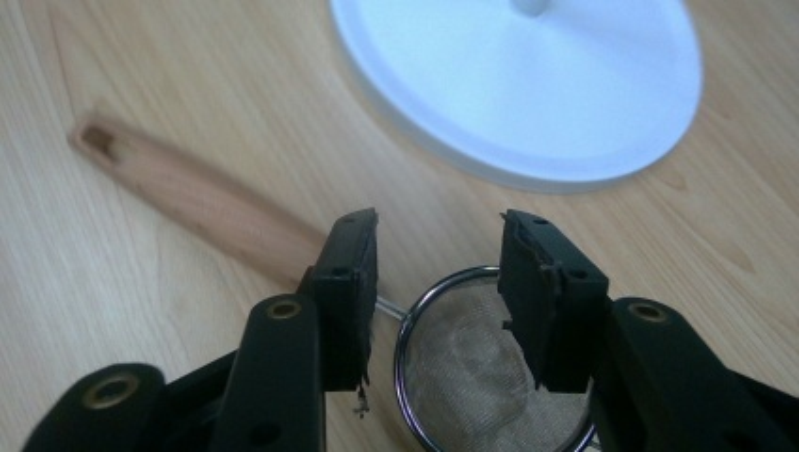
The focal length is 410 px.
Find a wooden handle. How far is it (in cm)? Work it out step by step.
Location: (245, 225)
Opposite edges: (179, 222), (210, 168)
Size in the image = sqrt((210 - 179)^2 + (222 - 168)^2) = 62 px
Real size: about 2.5 cm
Depth = focal length * real size / size in the image = 410 * 2.5 / 62 = 16.5 cm
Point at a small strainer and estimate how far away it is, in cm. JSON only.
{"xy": [475, 409], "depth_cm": 15.2}
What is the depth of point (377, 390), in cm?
15.0
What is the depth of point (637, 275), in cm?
19.0
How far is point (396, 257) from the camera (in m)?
0.169
